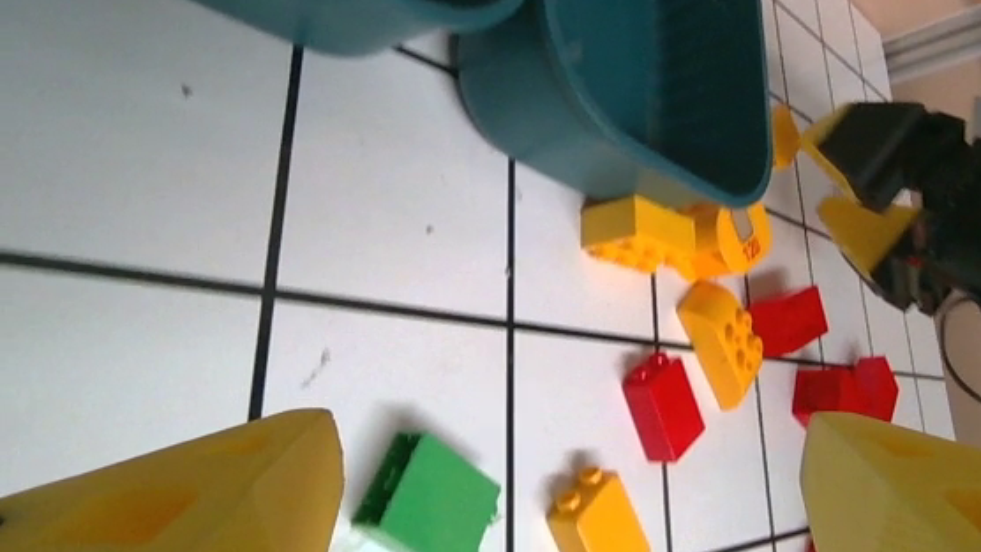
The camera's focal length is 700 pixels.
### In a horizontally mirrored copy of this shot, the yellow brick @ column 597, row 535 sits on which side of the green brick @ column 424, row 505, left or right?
Left.

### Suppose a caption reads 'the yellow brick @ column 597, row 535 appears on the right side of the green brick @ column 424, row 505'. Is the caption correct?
Yes.

